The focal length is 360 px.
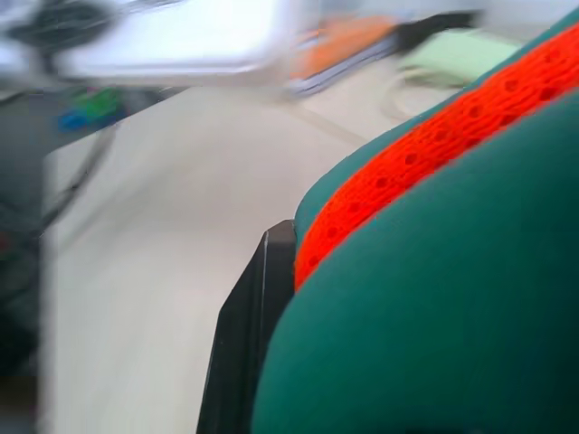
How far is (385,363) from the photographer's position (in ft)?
0.183

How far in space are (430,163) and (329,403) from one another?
0.048 m

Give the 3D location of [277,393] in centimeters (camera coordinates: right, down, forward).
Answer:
(-0.1, 3.1, 6.2)

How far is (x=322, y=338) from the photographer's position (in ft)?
0.199

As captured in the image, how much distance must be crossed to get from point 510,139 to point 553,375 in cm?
4.0

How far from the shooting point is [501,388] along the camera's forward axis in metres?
0.054

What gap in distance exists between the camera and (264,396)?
6.3 cm

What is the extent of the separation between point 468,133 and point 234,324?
5.9cm

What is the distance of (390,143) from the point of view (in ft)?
0.236

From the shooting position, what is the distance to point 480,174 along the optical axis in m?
0.062

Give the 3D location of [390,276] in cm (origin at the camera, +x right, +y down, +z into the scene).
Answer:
(1.8, 1.0, 6.0)

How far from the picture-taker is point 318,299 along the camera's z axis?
65 millimetres

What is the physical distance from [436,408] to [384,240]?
2.7 cm

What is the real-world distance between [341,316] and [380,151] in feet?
0.110

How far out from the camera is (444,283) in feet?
0.186

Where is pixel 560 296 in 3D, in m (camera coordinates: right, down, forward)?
(0.043, 0.012, 0.054)

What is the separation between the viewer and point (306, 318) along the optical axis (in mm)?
65

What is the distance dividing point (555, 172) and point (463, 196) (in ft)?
0.045
